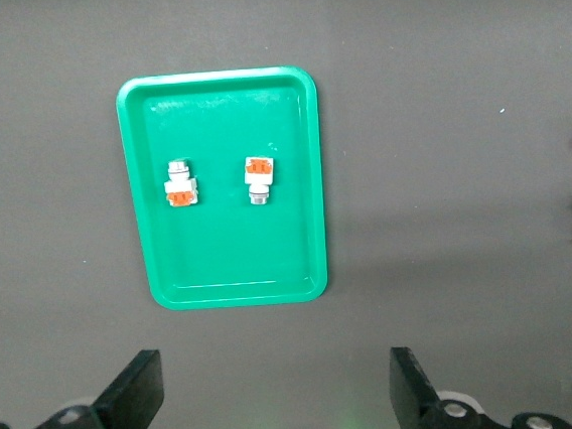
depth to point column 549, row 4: 502 millimetres.
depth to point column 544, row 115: 534 millimetres.
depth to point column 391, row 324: 616 millimetres.
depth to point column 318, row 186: 542 millimetres.
